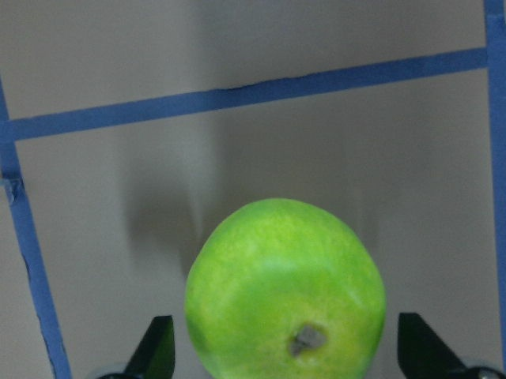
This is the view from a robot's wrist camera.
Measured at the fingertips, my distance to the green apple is 5 cm.
